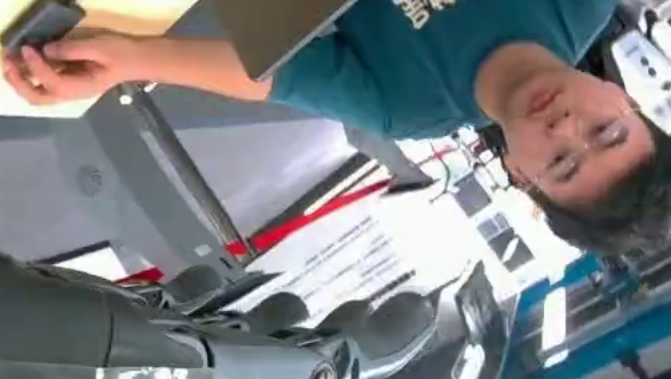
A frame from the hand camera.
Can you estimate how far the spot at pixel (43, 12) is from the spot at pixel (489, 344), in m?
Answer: 4.109
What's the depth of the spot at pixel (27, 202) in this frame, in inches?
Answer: 100.3
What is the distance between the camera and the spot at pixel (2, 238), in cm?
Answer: 268.3
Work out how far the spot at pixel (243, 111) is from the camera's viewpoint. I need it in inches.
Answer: 132.8
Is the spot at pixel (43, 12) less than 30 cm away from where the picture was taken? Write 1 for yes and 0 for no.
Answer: 0
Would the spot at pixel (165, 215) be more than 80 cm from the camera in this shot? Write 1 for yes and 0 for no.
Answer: 1
